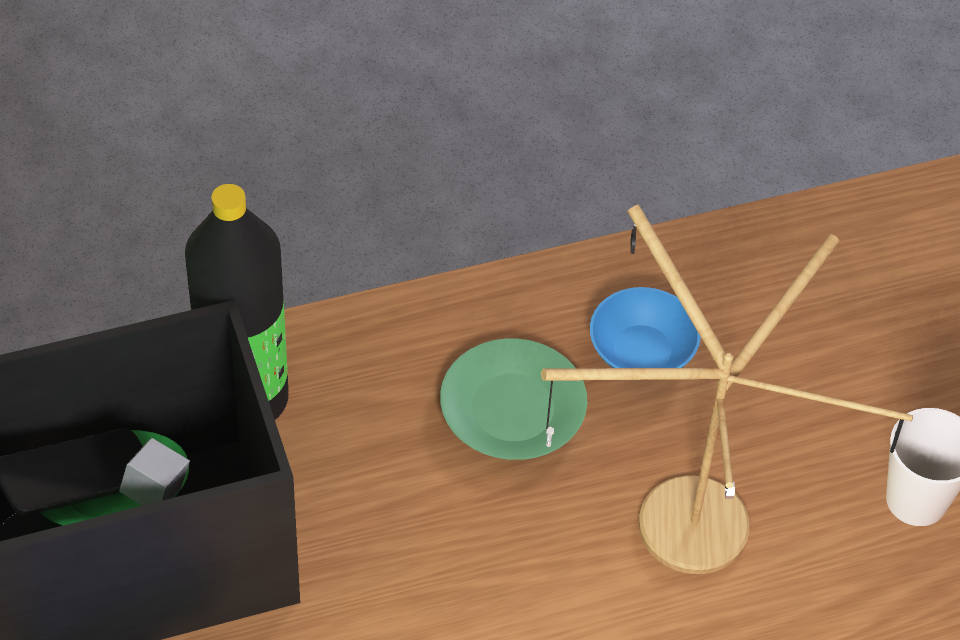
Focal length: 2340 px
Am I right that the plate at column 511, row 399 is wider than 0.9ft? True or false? False
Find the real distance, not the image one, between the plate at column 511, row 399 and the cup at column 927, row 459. ~1.4ft
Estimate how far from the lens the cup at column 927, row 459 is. ~7.0ft
